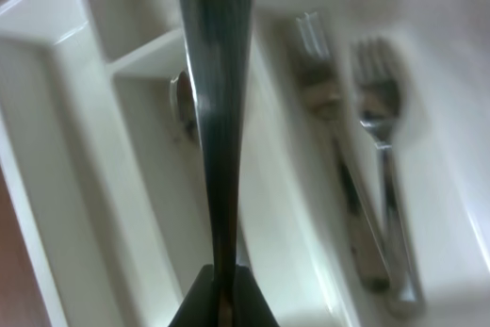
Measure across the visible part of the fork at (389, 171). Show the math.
Physical span ≈ 19.2 cm
Endpoints: (371, 40), (410, 315)
Apparent span = √((410 - 371)² + (315 - 40)²) = 278 px
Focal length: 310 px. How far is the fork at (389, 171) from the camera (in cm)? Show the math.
Distance = focal length × physical span / apparent span = 310 × 19.2 / 278 = 21.4 cm
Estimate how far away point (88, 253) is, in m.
0.261
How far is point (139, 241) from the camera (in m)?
0.263
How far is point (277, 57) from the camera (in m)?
0.205
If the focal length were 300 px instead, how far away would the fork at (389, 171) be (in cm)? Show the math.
Distance = focal length × physical span / apparent span = 300 × 19.2 / 278 = 20.7 cm
